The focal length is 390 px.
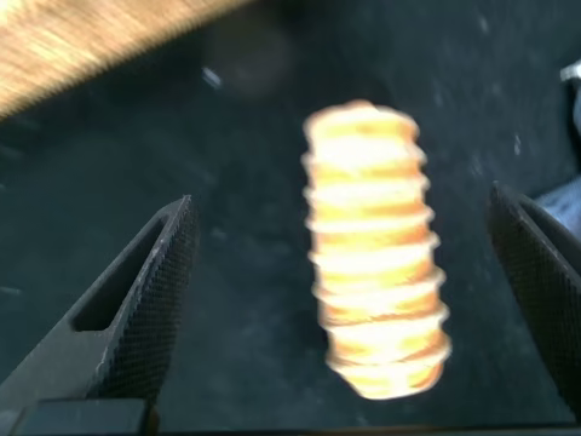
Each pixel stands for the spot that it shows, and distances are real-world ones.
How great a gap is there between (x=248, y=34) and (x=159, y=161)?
0.261 ft

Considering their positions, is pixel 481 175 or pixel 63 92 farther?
pixel 481 175

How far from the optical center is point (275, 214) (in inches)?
8.20

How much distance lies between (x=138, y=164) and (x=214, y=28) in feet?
0.258

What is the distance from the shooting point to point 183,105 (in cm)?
19.9

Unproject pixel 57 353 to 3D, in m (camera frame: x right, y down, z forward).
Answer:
(-0.040, 0.024, 0.070)

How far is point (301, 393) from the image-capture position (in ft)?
0.697

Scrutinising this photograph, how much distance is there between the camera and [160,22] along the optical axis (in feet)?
0.609

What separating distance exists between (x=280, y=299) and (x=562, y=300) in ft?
0.480

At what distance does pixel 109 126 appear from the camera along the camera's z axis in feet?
0.641

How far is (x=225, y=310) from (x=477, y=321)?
14.6 cm

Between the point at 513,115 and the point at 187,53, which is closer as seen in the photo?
the point at 187,53

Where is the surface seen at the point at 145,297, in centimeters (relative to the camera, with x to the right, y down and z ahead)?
(-3.0, 1.7, 8.4)

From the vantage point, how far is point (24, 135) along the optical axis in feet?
0.627

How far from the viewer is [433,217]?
21.8cm

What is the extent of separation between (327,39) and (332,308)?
0.140 meters

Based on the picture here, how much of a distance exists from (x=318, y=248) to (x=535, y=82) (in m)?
0.165

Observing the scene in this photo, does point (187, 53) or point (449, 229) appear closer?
point (187, 53)

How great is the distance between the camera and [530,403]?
23.2 cm

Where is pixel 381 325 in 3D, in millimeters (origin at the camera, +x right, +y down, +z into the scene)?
(43, 50, 181)

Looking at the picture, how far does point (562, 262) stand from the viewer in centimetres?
8.3
